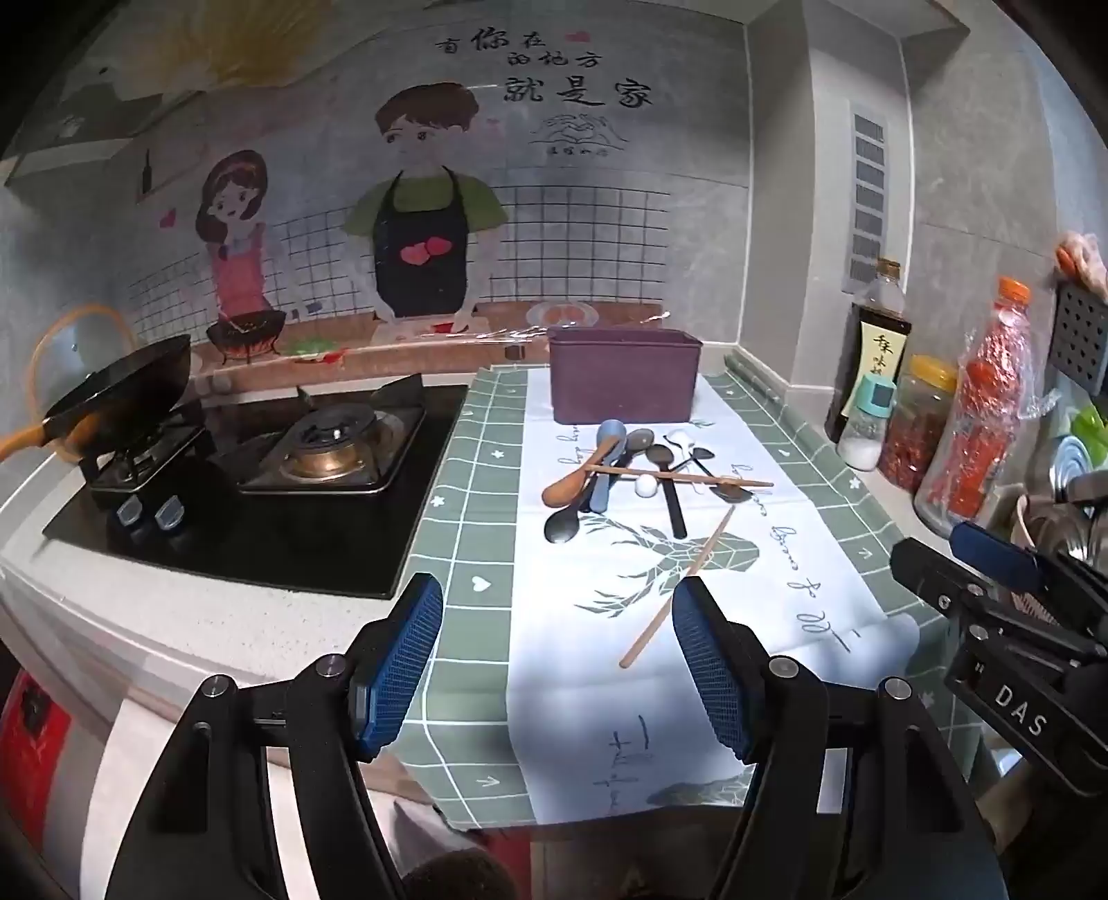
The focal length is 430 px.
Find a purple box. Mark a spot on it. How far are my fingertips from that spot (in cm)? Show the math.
Where the fingertips would meet: at (555, 579), depth ≈ 13.1 cm
Purple box: at (624, 378), depth ≈ 50.0 cm
Forward = object depth − fingertip depth = 50.0 − 13.1 = 36.9 cm
Right of the fingertips ≈ 8.2 cm
Down from the fingertips ≈ -14.3 cm
Distance = √(forward² + right² + down²) = √(36.9² + 8.2² + (-14.3)²) = 40.4 cm
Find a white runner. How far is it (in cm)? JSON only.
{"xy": [797, 554], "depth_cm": 32.7}
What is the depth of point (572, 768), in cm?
21.5
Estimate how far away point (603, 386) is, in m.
0.50
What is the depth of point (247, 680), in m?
0.21
